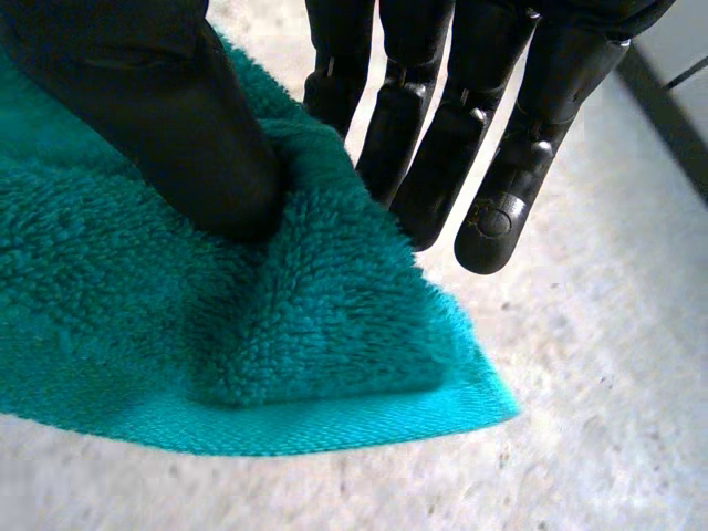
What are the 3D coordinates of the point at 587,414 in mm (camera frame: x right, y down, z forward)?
(379, 243, 689)

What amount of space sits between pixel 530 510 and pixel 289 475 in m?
0.346

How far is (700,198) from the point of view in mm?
1099

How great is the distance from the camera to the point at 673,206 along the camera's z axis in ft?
3.385

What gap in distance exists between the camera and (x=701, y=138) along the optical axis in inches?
41.41

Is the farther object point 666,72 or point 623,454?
point 666,72

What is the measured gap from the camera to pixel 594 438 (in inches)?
26.67

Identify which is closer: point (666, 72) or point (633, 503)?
point (633, 503)

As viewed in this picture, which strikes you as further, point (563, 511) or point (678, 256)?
point (678, 256)

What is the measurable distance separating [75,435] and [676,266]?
112.5cm

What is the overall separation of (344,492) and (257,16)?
0.713m

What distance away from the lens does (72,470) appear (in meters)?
0.405

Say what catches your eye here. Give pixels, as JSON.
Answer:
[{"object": "towel", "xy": [222, 354]}]

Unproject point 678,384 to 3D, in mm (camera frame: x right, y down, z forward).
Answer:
(614, 229, 806)

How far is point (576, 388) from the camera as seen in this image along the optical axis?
0.700m

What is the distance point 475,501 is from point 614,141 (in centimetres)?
89.1

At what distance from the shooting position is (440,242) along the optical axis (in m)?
0.695

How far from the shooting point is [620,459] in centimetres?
68.3
